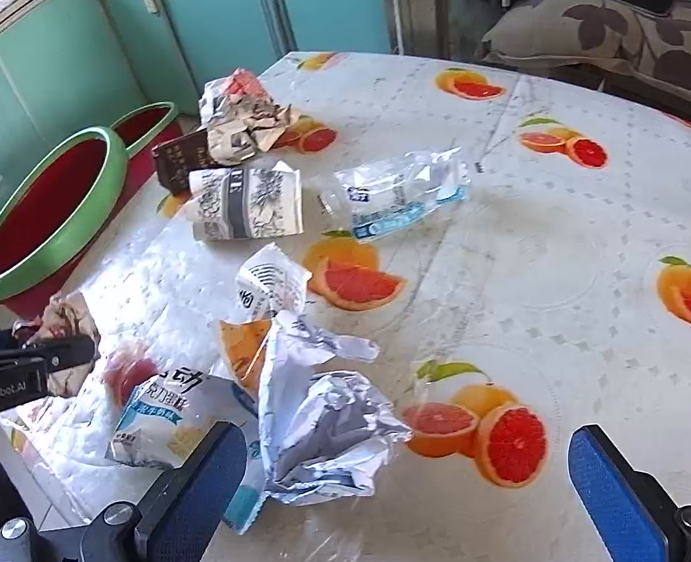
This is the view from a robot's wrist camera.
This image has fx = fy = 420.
What depth does the camera see pixel (679, 278) at in cm? Reply in plain English.
Its depth is about 21.2 cm.
In this picture, how far from the camera is pixel (79, 381) in cm? Reply in plain English.
It's 22.1 cm away.
Pixel (79, 381) is how far from pixel (194, 529) in cm? Reply in plain English.
Roughly 19.5 cm.
From this vantage point, how far off is pixel (488, 209) in cm? Reply in plain English.
Looks like 27.4 cm.
Which is closest to the camera between pixel (194, 529) and pixel (579, 309)? Reply in plain English.
Pixel (194, 529) is closer.
